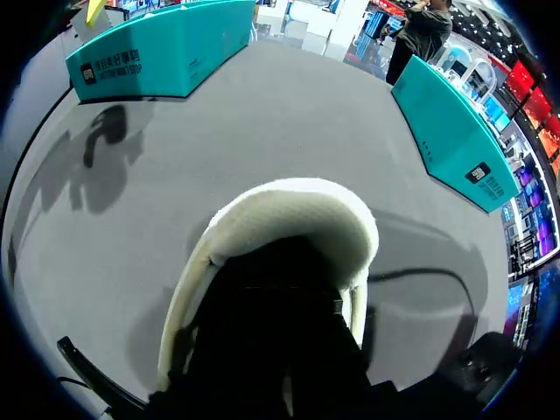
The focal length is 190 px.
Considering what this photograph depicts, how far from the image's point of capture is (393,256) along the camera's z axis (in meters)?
0.17

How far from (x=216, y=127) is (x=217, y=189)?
0.09 metres

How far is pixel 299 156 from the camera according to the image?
0.20 m

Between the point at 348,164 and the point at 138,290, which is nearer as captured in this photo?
the point at 138,290

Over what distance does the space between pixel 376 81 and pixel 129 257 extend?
2.010ft

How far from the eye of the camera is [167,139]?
7.09 inches

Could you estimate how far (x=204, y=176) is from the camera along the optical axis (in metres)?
0.17

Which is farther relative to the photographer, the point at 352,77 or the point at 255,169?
the point at 352,77

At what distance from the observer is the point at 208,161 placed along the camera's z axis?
178mm

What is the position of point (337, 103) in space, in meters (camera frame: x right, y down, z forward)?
(0.089, -0.165, 0.274)

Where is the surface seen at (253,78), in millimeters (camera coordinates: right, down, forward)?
(-53, -211, 265)

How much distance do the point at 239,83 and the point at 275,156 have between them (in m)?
0.16

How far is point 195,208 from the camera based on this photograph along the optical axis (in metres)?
0.15

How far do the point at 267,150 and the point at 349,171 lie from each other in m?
0.10

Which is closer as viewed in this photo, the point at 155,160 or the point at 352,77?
the point at 155,160

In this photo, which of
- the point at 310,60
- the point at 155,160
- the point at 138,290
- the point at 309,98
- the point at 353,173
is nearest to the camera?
the point at 138,290

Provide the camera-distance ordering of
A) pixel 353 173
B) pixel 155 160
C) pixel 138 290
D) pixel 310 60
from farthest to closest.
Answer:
pixel 310 60 > pixel 353 173 > pixel 155 160 > pixel 138 290

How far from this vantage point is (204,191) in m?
0.16

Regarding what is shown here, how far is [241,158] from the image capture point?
0.19 metres

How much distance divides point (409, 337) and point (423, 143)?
319 millimetres

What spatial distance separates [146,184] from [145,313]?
12.6 centimetres

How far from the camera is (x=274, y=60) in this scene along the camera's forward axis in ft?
1.03

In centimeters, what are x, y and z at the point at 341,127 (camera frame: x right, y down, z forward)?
(8.3, -10.8, 24.5)
